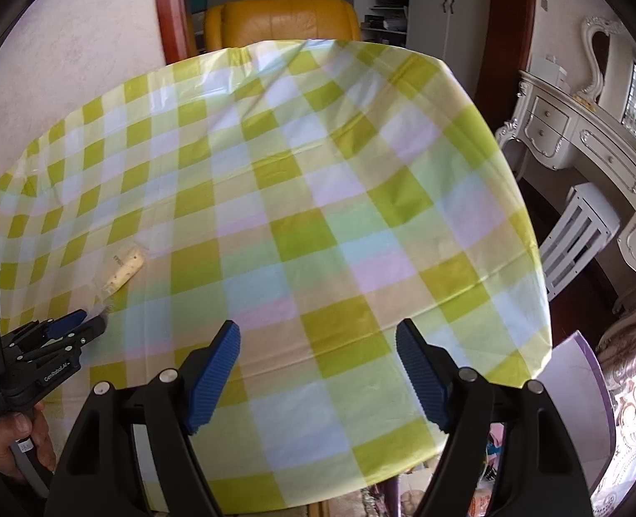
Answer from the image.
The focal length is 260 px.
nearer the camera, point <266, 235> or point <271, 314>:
point <271, 314>
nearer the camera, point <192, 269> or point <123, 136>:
point <192, 269>
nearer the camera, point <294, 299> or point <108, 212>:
point <294, 299>
